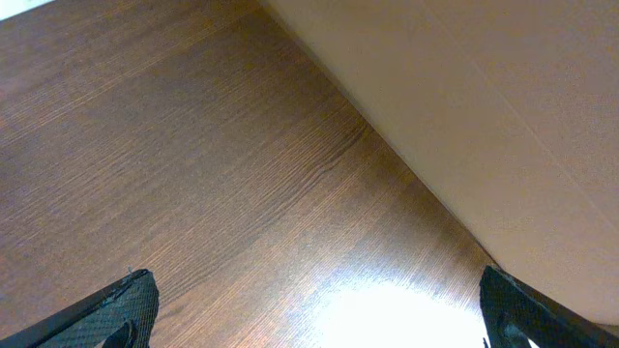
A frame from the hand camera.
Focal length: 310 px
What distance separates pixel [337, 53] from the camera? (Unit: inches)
19.6 inches
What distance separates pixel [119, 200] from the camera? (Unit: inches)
15.0 inches
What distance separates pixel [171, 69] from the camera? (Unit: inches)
17.8 inches
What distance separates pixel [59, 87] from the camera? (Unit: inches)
15.7 inches
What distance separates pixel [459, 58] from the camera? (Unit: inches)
14.2 inches
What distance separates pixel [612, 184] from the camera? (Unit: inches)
12.6 inches
